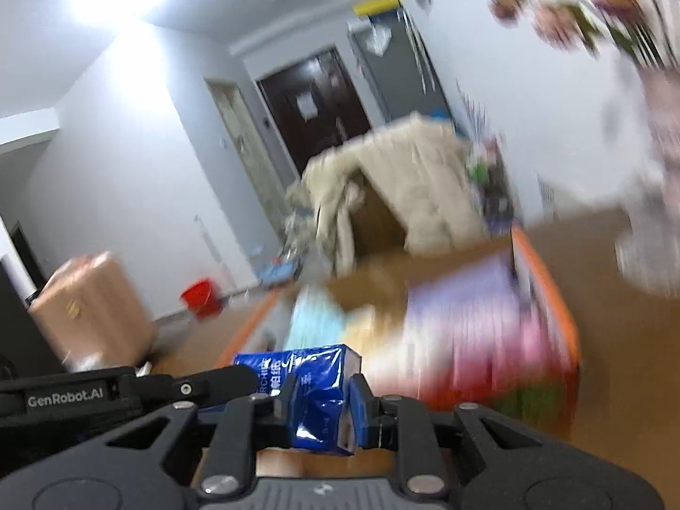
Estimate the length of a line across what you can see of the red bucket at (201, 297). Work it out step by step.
Physical span ≈ 33.4 cm
Opposite edges: (188, 310), (219, 289)
Span in the image = sqrt((219 - 188)^2 + (310 - 289)^2) = 37 px
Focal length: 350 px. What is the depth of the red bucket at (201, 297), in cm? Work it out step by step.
Depth = focal length * physical span / span in the image = 350 * 33.4 / 37 = 315.9 cm
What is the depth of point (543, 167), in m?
1.087
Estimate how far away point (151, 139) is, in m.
2.434
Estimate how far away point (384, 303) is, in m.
0.453
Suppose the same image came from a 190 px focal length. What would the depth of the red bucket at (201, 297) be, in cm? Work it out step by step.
Depth = focal length * physical span / span in the image = 190 * 33.4 / 37 = 171.5 cm
